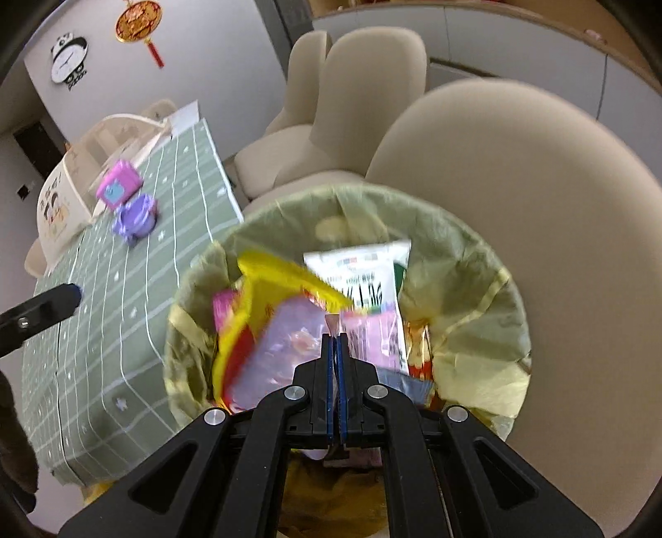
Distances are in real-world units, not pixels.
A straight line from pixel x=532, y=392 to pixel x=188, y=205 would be 392 millimeters long.
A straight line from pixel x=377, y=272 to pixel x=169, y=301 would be 191 millimeters long.
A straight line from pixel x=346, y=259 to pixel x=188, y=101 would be 2115 millimeters long.
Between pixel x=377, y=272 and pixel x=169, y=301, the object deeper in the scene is pixel x=169, y=301.
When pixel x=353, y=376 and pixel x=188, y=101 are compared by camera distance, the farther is pixel x=188, y=101.
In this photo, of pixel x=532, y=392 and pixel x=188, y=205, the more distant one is pixel x=188, y=205.
